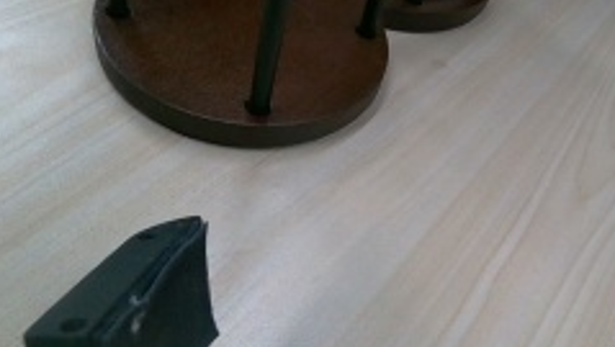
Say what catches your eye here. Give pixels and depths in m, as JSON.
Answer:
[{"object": "holder", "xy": [207, 57], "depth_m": 0.200}]

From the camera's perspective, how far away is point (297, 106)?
0.19 m

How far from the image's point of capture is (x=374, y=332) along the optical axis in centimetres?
15.6

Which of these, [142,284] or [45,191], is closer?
[142,284]

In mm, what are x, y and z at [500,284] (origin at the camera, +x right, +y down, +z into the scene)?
(62, 36, 173)

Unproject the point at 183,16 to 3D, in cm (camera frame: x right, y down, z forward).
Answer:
(-4.4, -5.7, 21.2)

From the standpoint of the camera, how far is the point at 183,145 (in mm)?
188

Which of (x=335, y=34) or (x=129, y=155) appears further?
(x=335, y=34)

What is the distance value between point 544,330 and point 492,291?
0.02m

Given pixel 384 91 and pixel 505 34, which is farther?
pixel 505 34

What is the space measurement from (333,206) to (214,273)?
44 millimetres

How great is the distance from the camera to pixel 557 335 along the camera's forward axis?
0.538 feet

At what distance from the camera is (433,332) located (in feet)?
0.52

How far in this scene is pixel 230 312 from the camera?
0.503 feet

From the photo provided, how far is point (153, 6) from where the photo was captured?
0.21 m

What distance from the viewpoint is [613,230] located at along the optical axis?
196 millimetres

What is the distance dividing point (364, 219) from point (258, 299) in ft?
0.15

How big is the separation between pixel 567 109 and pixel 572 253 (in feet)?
0.26
